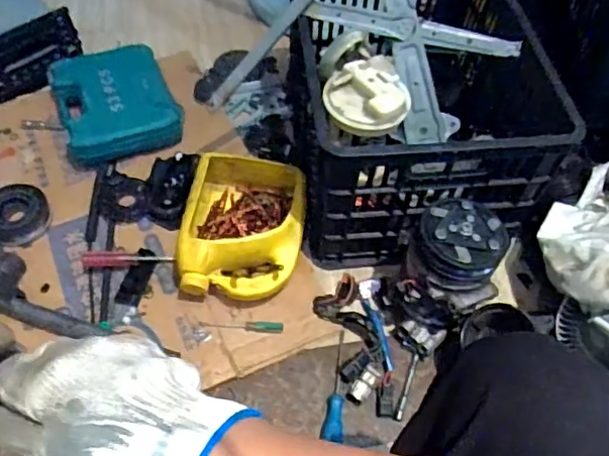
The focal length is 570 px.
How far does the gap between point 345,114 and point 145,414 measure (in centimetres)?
57.5

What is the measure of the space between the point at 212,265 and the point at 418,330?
31.3 cm

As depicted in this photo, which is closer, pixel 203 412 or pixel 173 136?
pixel 203 412

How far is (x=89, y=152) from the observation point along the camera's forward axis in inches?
38.65

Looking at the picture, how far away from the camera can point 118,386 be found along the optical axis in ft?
0.945

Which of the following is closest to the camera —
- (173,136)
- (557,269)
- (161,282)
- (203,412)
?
(203,412)

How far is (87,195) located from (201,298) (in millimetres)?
308

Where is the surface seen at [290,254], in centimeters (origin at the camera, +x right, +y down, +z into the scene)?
(-2.1, 4.0, 84.3)

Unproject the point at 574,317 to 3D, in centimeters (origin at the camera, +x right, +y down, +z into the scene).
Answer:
(38.4, 12.7, 81.2)

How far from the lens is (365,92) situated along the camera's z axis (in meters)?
0.783

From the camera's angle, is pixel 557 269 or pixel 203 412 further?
pixel 557 269

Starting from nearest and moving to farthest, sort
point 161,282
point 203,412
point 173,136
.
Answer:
1. point 203,412
2. point 161,282
3. point 173,136

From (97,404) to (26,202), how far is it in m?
0.768

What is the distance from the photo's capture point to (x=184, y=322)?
2.761 feet

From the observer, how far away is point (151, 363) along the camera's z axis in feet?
1.031

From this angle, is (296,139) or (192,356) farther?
(296,139)

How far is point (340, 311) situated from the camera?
2.886 feet

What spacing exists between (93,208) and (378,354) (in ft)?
1.737

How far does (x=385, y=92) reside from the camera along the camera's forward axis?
78.0cm

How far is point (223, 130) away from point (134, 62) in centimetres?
22.9

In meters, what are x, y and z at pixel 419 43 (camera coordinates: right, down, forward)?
(0.170, -0.273, 0.844)

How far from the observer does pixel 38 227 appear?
36.91 inches

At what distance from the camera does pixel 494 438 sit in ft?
1.138
